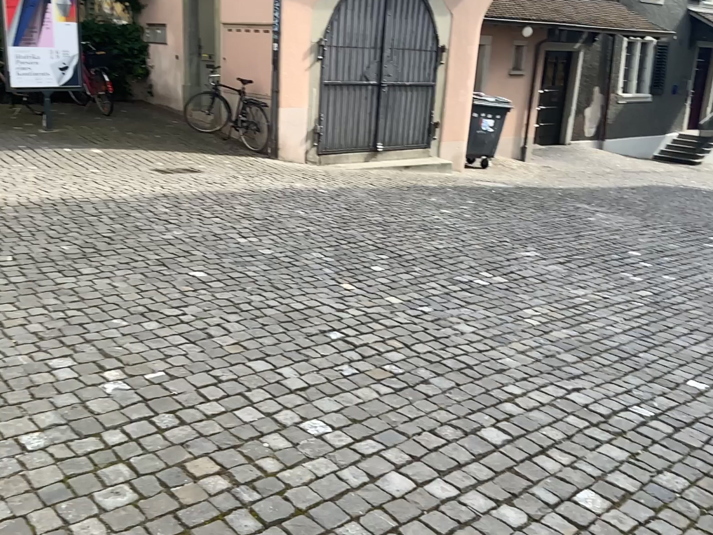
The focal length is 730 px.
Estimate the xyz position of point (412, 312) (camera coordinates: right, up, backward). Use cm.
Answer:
(33, -27, -432)

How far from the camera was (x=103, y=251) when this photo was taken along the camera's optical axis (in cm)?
486

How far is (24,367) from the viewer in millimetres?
3038

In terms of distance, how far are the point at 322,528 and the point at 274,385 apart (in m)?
0.98

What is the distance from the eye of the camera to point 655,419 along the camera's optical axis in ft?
10.7

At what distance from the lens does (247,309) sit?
13.2ft

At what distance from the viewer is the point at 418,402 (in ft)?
10.3

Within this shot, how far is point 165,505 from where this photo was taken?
2.24 meters

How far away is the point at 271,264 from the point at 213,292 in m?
0.78

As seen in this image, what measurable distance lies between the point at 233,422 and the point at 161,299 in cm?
146

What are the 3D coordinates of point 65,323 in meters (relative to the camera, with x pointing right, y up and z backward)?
(-1.43, -0.27, -3.55)

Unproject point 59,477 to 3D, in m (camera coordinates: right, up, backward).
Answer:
(-0.95, -0.67, -2.31)

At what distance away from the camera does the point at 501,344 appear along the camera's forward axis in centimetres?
398

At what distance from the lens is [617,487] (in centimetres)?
265

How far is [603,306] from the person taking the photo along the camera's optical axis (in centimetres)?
497

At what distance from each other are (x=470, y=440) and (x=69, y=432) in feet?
4.90
